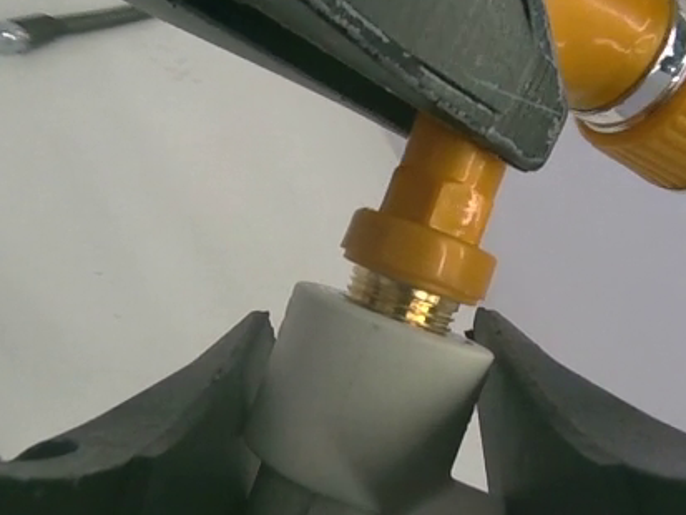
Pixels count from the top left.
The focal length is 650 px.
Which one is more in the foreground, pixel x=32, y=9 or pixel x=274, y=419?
pixel x=274, y=419
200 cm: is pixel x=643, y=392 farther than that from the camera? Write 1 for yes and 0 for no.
0
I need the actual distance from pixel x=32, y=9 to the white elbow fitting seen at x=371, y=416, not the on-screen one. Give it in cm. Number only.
46.1
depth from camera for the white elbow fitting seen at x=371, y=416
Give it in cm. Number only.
10.0
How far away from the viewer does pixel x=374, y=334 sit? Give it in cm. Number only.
10.1
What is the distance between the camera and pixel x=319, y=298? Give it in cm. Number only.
10.7
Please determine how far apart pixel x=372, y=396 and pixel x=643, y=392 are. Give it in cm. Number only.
66.7
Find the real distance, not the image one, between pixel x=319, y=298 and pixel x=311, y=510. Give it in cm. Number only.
3.3
